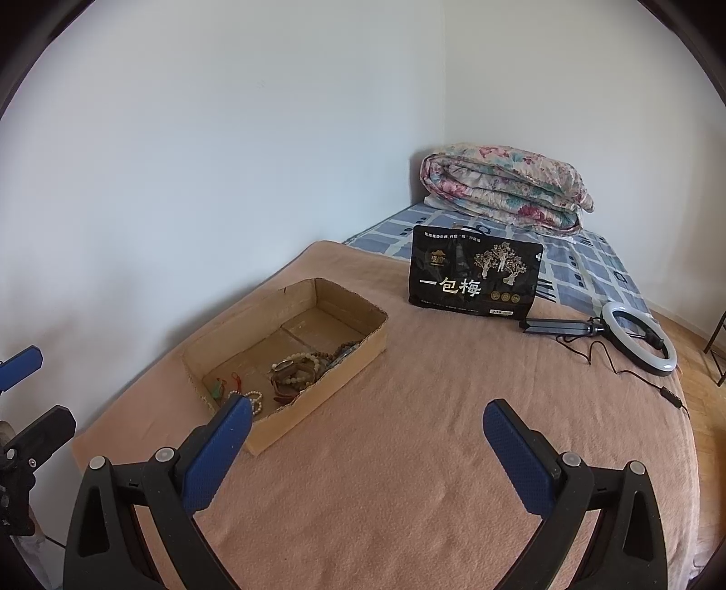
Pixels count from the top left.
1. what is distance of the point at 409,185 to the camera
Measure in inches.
43.4 in.
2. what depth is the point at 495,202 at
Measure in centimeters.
97.4 cm.
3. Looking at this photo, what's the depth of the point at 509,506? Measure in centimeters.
21.5 cm.
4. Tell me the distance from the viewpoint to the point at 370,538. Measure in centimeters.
20.4 cm.
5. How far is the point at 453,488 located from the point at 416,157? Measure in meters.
1.215 m.
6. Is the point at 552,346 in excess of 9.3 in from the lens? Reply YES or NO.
YES.
